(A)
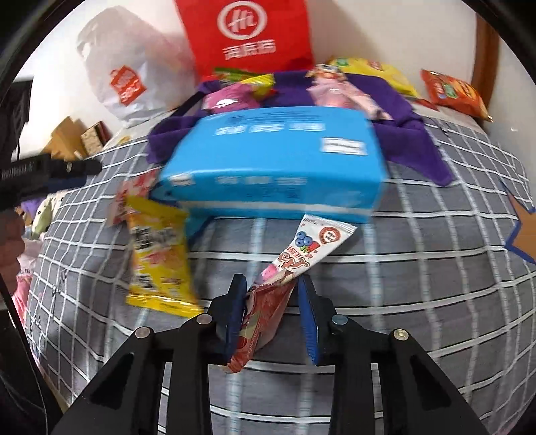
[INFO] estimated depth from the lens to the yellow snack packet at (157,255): 11.9 cm.
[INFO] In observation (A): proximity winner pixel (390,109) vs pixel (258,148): Pixel (258,148).
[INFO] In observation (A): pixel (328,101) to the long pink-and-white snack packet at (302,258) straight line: 21.0 cm.
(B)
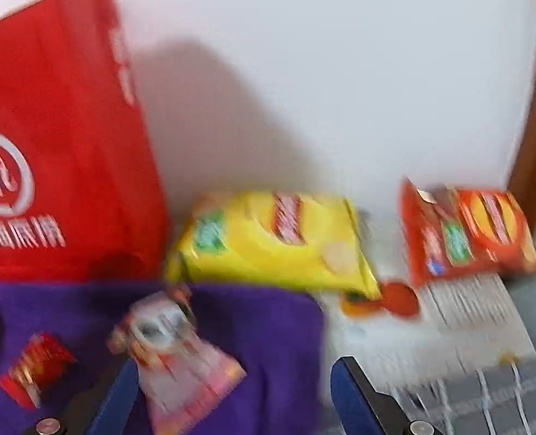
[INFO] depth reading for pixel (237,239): 29.9 cm.
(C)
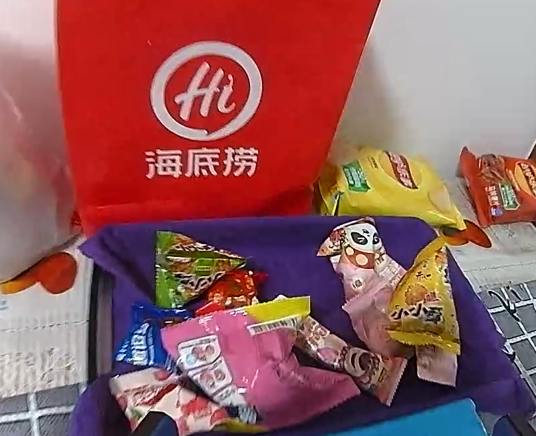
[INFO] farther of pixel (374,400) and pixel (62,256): Pixel (62,256).
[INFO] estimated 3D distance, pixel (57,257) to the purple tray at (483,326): 40.5 cm.
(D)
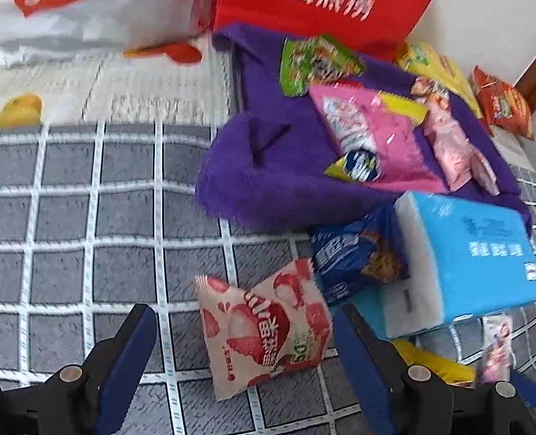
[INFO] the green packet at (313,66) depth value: 26.7 cm.
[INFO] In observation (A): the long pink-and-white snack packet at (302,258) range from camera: 12.5 cm.
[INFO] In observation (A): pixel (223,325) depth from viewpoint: 7.5 cm.
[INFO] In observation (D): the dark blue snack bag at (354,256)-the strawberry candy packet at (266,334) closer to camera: The strawberry candy packet.
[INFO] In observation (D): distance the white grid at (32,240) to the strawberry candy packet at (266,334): 15.1 cm.
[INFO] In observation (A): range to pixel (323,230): 13.5 cm.
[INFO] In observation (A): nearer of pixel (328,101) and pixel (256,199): Pixel (256,199).
